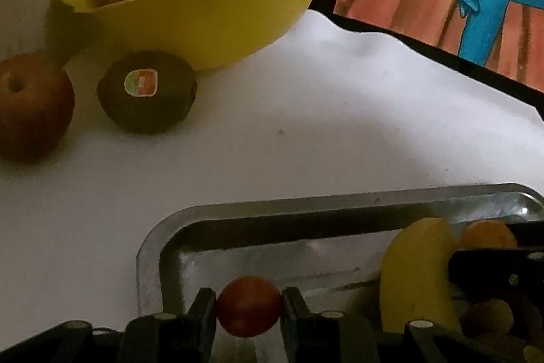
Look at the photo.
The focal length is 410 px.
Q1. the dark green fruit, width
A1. about 62mm

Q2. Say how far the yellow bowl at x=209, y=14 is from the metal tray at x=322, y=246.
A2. about 158mm

